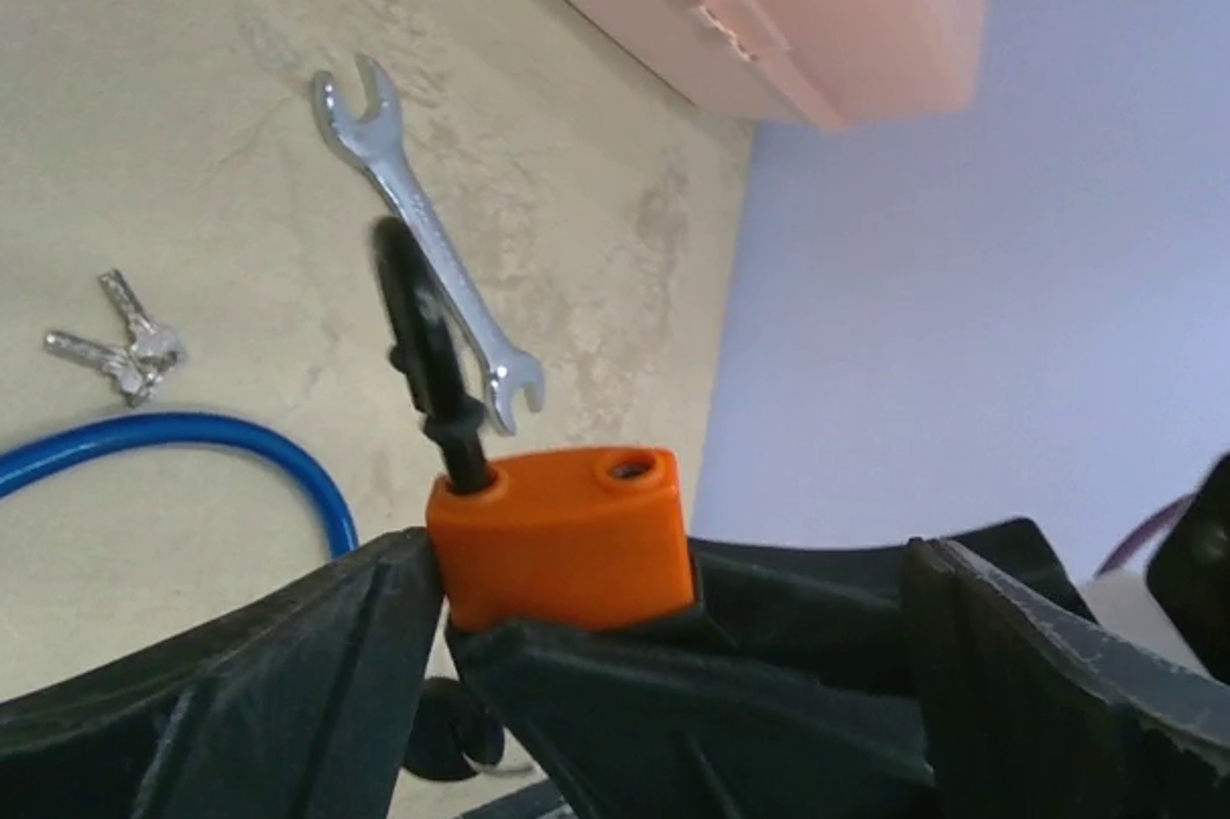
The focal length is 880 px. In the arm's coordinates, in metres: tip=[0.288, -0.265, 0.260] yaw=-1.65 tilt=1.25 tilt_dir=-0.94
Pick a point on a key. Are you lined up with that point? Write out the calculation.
Key: at (137, 379)
Going straight down, the gripper lands at: (665, 554)
Error right in the picture ≈ 0.074 m (as if seen from straight overhead; perspective puts the point's pixel left of the landing spot)
Error up in the picture ≈ 0.006 m
Picture right, in the arm's axes = (cos(yaw), sin(yaw)) = (cos(-1.65), sin(-1.65)) = (-0.079, -0.997)
Picture up, in the arm's axes = (-sin(yaw), cos(yaw)) = (0.997, -0.079)
Move = error right × picture right + error up × picture up = 0.074 × (-0.079, -0.997) + 0.006 × (0.997, -0.079) = (0.000, -0.074) m
New position = tip + move = (0.288, -0.265) + (0.000, -0.074) = (0.288, -0.339) m
Length of the move = √(0.000² + (-0.074)²) = 0.074 m
Lined up (within 0.02 m)? 0.074 ≥ 0.02, so no
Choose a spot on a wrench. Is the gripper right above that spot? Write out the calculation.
Wrench: at (364, 139)
Going straight down, the gripper lands at: (665, 554)
Error right in the picture ≈ 0.180 m (as if seen from straight overhead; perspective puts the point's pixel left of the landing spot)
Error up in the picture ≈ 0.100 m
Picture right, in the arm's axes = (cos(yaw), sin(yaw)) = (cos(-1.65), sin(-1.65)) = (-0.079, -0.997)
Picture up, in the arm's axes = (-sin(yaw), cos(yaw)) = (0.997, -0.079)
Move = error right × picture right + error up × picture up = 0.180 × (-0.079, -0.997) + 0.100 × (0.997, -0.079) = (0.085, -0.187) m
New position = tip + move = (0.288, -0.265) + (0.085, -0.187) = (0.373, -0.452) m
Length of the move = √(0.085² + (-0.187)²) = 0.205 m
Lined up (within 0.02 m)? 0.205 ≥ 0.02, so no
